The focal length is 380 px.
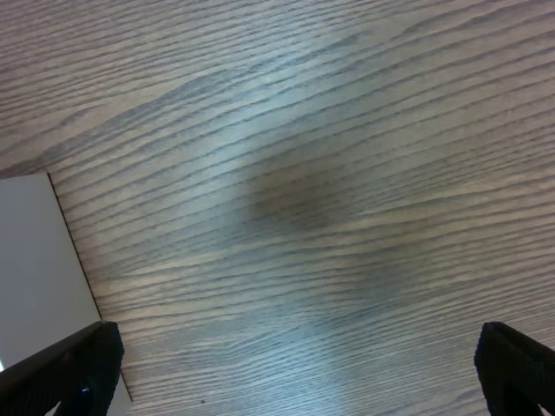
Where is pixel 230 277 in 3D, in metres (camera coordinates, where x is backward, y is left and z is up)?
(-0.281, 0.034, -0.052)

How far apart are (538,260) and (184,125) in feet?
0.904

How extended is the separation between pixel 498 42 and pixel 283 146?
6.28 inches

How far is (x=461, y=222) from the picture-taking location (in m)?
0.266

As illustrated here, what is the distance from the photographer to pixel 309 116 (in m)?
0.256

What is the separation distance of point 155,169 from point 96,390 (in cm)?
19.8

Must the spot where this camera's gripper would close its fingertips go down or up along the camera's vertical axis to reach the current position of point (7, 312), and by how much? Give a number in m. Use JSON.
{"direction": "down", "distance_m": 0.022}

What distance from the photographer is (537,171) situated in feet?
0.844

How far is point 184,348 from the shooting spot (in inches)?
11.54

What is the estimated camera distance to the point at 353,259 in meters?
0.274

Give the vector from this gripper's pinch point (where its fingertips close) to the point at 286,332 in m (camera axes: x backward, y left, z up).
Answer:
(-0.193, -0.003, -0.061)

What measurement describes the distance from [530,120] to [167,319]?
0.299m

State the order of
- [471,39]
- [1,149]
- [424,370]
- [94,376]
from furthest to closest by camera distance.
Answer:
[424,370] > [1,149] > [471,39] > [94,376]

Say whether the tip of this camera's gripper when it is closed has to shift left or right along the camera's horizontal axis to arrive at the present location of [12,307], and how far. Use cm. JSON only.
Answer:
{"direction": "left", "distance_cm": 15.0}

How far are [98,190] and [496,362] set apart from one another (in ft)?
0.861

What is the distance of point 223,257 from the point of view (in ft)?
0.911

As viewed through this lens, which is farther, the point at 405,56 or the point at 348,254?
the point at 348,254

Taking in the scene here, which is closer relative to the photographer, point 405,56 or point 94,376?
point 94,376

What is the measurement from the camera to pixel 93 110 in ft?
0.854

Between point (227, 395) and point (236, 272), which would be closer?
point (236, 272)

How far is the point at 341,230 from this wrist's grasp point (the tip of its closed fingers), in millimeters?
182

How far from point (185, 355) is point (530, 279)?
0.269 metres

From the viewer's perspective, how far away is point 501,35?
24.1 centimetres

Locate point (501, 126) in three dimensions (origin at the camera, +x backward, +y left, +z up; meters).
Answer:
(-0.252, -0.155, 0.057)

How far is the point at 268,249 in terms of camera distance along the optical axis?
0.275 metres

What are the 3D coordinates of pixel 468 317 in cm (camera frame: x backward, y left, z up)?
(-28.0, -14.7, -8.4)

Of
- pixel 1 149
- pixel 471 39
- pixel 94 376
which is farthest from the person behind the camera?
pixel 1 149
